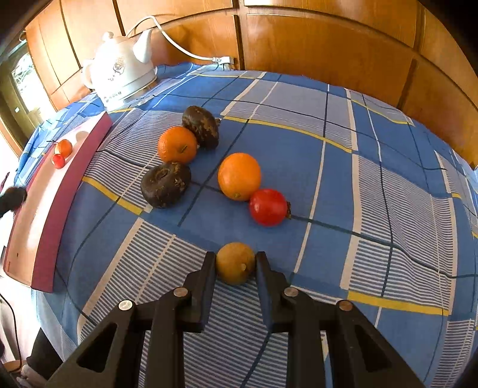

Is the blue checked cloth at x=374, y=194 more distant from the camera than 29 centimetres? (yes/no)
No.
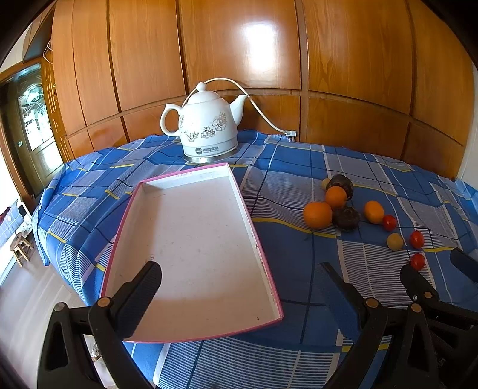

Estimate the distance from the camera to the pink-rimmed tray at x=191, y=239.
24.4 centimetres.
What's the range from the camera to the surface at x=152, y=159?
46.6 centimetres.
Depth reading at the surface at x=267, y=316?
15.4 centimetres.
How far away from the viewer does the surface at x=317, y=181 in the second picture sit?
33.9 centimetres.
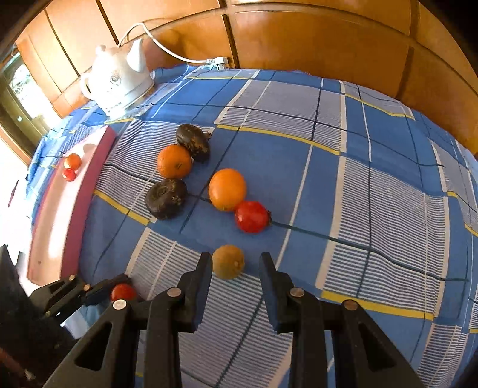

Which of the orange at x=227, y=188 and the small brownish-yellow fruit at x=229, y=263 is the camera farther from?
The orange.
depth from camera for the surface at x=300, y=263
14.1 centimetres.
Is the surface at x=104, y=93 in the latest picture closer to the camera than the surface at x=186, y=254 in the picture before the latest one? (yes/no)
No.
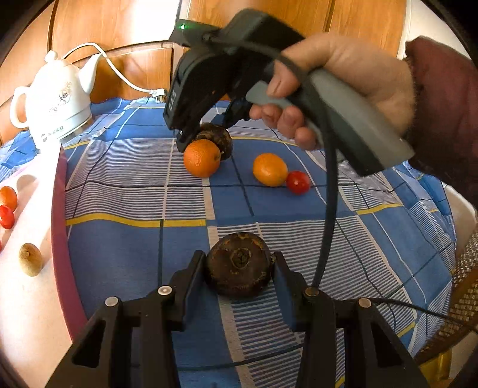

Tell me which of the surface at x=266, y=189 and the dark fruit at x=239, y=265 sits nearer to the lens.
The dark fruit at x=239, y=265.
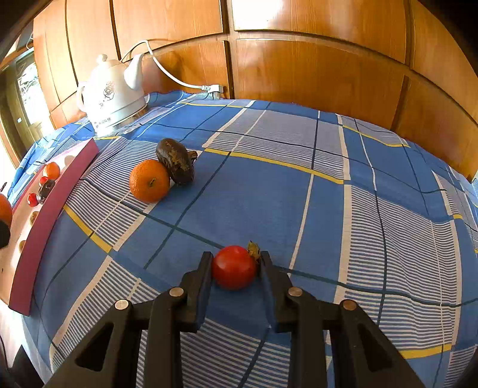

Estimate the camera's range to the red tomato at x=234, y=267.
10.0 centimetres.
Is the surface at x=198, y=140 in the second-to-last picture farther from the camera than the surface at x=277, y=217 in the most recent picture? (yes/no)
Yes.
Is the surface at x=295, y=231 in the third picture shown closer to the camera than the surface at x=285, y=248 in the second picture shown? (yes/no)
Yes.
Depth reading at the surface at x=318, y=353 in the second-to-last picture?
4.0 centimetres.
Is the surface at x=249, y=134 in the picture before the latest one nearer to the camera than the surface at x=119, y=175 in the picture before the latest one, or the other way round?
The surface at x=119, y=175 in the picture before the latest one.
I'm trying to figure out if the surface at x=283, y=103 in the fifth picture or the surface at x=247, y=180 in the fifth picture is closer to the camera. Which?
The surface at x=247, y=180 in the fifth picture.
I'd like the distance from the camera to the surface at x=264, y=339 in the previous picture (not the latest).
8.9 centimetres.
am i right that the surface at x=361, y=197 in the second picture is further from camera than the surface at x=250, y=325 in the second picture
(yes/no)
Yes.
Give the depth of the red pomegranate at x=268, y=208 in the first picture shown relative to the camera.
12.3 centimetres.
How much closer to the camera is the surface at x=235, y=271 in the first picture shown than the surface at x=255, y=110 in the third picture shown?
13.2 centimetres.
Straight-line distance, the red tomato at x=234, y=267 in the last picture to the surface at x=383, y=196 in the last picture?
17.5 centimetres.
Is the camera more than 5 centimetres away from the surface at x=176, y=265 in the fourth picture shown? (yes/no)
Yes.
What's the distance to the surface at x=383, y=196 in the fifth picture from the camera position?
15.1 centimetres.
